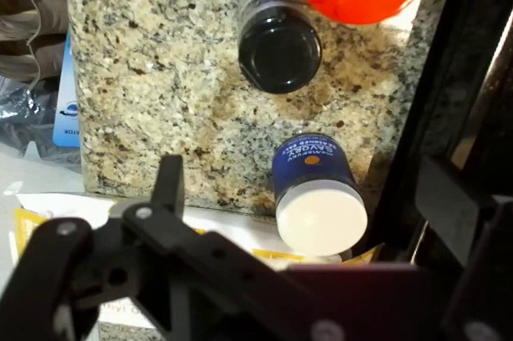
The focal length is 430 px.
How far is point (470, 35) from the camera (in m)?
0.305
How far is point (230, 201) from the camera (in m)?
0.415
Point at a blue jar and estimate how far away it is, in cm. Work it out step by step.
Pixel: (314, 183)
Opposite edges: (311, 134), (326, 255)
Apparent size = sqrt((326 - 311)^2 + (255 - 134)^2) = 122 px
Real size: about 9.7 cm
Distance from the camera = focal length * real size / apparent size = 430 * 9.7 / 122 = 34.2 cm
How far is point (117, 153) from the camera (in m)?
0.393
